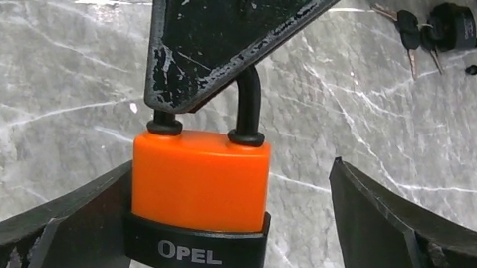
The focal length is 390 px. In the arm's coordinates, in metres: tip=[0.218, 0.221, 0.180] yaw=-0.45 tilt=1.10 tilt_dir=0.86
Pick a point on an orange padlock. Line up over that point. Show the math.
Orange padlock: pixel (197, 223)
Where the gripper would land: (236, 171)
Offset right in the picture ≈ -0.023 m
Offset up in the picture ≈ -0.017 m
Picture right, in the arm's axes = (cos(yaw), sin(yaw)) = (cos(-0.45), sin(-0.45)) = (0.900, -0.435)
Picture up, in the arm's axes = (-sin(yaw), cos(yaw)) = (0.435, 0.900)
Move = offset right * picture right + offset up * picture up = -0.023 * (0.900, -0.435) + (-0.017) * (0.435, 0.900) = (-0.028, -0.005) m
Goal = tip + move = (0.218, 0.221) + (-0.028, -0.005) = (0.190, 0.216) m
Length of the move = sqrt((-0.028)^2 + (-0.005)^2) = 0.028 m
Lined up to begin with (within 0.02 m)? 0.028 >= 0.02, so no
